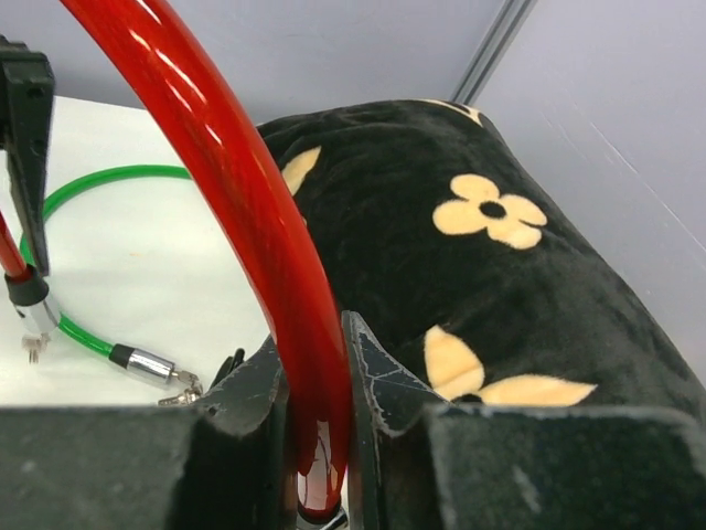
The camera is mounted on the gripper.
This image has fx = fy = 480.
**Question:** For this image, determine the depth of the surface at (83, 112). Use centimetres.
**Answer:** About 63.6 cm

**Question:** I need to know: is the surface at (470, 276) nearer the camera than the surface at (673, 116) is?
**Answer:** Yes

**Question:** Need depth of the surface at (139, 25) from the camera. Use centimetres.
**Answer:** About 7.1 cm

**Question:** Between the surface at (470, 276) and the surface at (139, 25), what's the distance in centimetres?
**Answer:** About 37.1 cm

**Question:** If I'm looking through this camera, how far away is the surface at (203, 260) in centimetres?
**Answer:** About 55.0 cm

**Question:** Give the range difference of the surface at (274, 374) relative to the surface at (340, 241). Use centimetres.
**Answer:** About -40.7 cm

